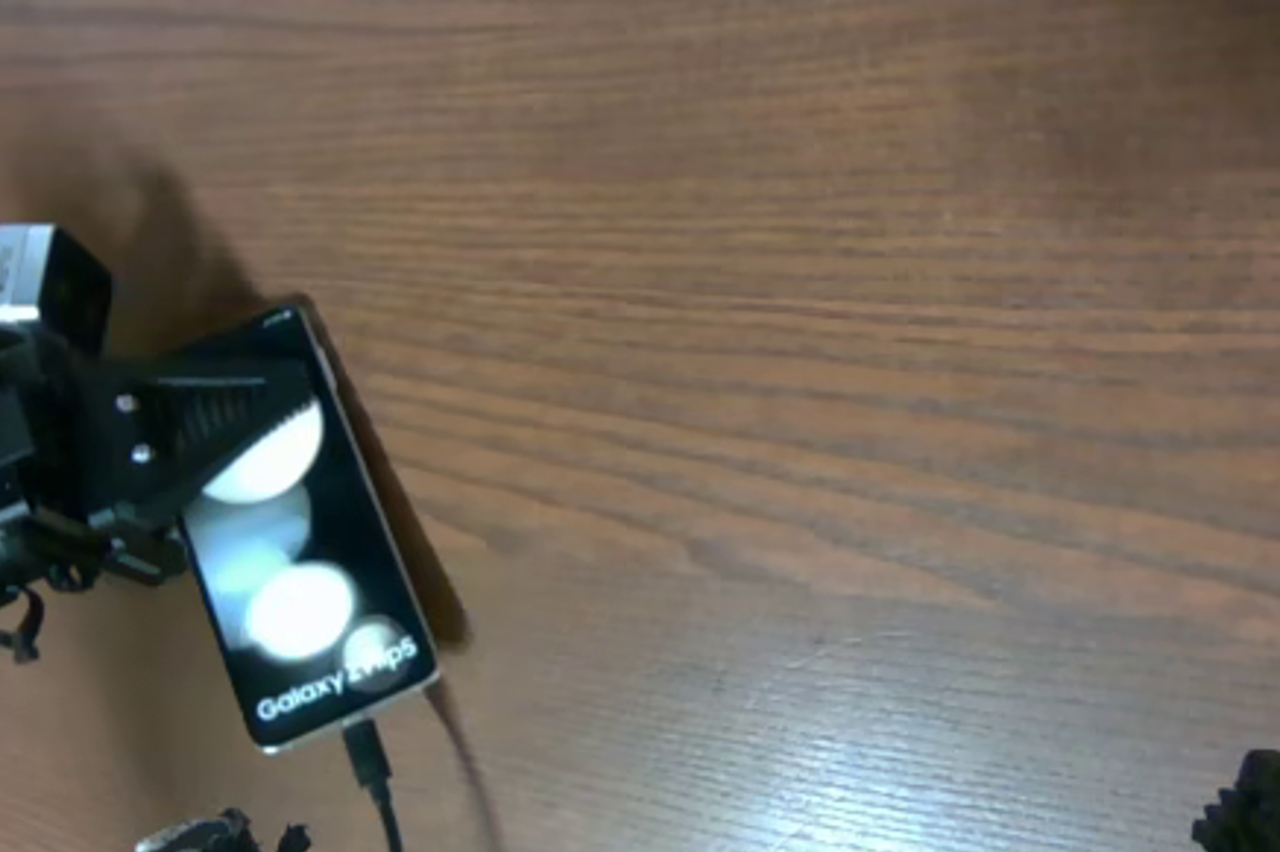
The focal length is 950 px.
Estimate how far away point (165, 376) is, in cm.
33.9
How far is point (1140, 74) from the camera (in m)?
0.27
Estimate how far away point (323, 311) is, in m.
0.38
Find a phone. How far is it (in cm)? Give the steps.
Location: (314, 610)
Opposite edges: (191, 561), (373, 494)
Apparent size = √((373 − 191)² + (561 − 494)²) = 194 px
True size ≈ 6.9 cm
Depth = focal length × true size / apparent size = 950 × 6.9 / 194 = 33.8 cm
